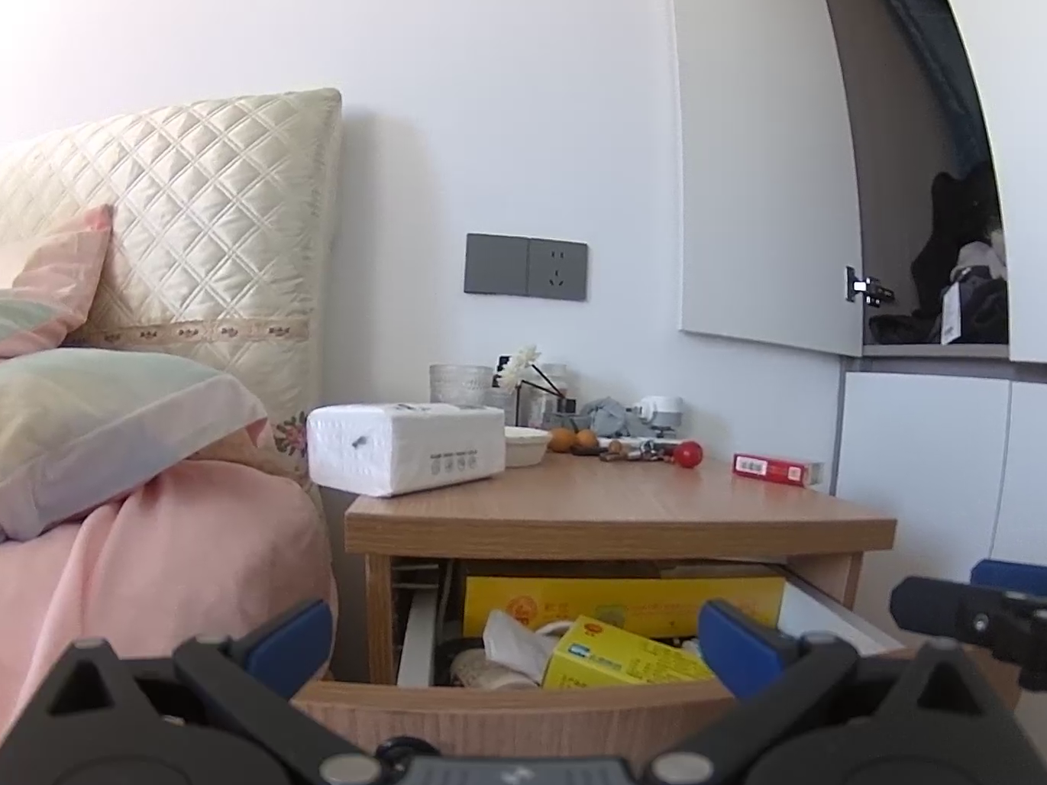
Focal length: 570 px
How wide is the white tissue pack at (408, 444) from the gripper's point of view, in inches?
2.3 in
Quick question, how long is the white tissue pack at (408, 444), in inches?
6.1 in
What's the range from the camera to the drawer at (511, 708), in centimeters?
18.2 cm
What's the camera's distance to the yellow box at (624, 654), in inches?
12.4 in
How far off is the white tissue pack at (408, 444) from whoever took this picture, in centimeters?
36.4 cm
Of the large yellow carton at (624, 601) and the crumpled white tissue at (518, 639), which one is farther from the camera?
the large yellow carton
